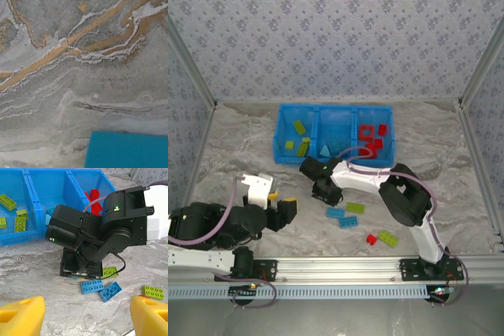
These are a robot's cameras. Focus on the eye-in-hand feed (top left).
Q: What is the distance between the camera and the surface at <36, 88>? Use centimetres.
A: 9.1 cm
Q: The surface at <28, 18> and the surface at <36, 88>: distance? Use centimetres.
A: 2.4 cm
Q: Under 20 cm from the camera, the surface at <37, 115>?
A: yes
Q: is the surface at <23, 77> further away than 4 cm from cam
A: yes
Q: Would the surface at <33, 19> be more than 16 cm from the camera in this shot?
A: no
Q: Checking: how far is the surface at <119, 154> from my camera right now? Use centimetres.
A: 7.7 cm
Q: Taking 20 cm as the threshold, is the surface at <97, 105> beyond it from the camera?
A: no
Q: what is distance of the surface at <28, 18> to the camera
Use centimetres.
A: 8.3 cm
